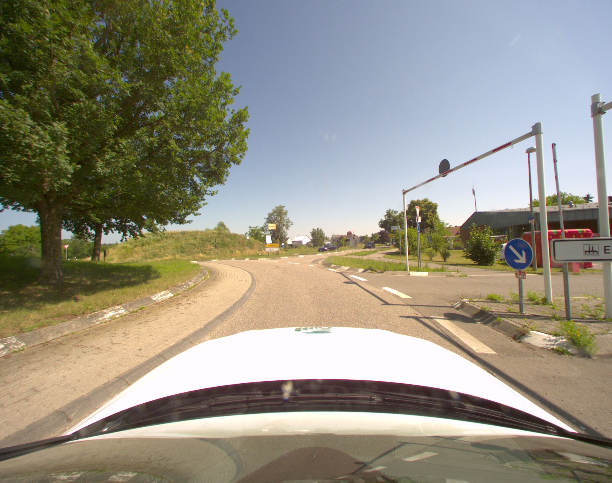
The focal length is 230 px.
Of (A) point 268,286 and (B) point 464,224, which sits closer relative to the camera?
(A) point 268,286

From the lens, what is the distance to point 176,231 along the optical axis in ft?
129

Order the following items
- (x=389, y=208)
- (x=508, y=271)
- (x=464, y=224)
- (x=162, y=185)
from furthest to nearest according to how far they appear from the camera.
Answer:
(x=464, y=224) → (x=389, y=208) → (x=508, y=271) → (x=162, y=185)

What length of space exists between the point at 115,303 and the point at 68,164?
10.1 feet

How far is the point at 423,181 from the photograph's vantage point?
922 centimetres

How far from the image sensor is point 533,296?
5.20 meters

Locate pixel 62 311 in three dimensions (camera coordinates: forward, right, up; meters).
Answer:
(4.21, -4.55, -1.30)

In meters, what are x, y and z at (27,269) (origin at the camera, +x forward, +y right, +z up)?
(7.04, -8.70, -0.90)

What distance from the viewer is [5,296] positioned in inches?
207

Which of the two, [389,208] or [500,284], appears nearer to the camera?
[500,284]

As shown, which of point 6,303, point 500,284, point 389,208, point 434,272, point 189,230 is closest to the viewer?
point 6,303

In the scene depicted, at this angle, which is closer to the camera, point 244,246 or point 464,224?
point 244,246

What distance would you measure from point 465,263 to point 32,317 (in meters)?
19.7

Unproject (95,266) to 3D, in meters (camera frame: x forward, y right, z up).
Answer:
(9.33, -8.74, -1.07)

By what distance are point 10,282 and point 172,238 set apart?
112 ft

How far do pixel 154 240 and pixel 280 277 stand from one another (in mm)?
35429

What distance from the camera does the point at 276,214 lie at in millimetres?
25234

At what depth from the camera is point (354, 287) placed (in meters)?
7.67

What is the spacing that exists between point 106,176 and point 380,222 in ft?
170

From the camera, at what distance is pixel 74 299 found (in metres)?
5.54

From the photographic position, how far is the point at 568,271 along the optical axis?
1025 centimetres

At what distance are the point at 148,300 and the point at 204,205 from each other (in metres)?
6.72

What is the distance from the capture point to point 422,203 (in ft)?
183
